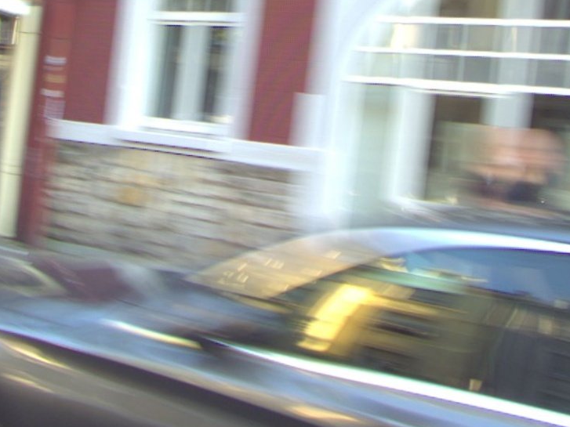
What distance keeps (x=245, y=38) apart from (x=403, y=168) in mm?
1980

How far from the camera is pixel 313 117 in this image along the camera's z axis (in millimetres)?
7377

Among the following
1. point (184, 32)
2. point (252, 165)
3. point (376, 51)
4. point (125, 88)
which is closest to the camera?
point (376, 51)

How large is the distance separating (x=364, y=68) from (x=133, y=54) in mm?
2511

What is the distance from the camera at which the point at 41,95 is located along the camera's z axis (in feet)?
28.1

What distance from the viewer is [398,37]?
24.0ft

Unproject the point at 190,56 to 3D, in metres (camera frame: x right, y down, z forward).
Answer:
(-1.00, -1.61, 8.14)

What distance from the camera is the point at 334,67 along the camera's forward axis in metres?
7.29

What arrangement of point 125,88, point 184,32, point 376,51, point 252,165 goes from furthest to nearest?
point 184,32 > point 125,88 > point 252,165 > point 376,51

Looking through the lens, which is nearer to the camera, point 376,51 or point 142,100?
point 376,51

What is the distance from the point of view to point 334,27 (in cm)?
727

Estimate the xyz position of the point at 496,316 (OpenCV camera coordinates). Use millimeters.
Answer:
(860, 407, 3430)

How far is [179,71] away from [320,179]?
2.45 metres

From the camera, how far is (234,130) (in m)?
7.68

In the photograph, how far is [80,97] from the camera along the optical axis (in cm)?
838

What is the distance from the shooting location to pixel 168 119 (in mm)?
8404

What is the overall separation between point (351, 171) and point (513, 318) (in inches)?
164

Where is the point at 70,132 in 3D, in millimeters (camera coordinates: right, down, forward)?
(-2393, -876, 8404)

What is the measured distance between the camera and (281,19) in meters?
7.46

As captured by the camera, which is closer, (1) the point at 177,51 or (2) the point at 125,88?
(2) the point at 125,88

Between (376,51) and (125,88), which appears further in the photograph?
(125,88)

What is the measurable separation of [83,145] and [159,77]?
1.18 metres

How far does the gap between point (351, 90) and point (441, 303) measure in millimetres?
4067
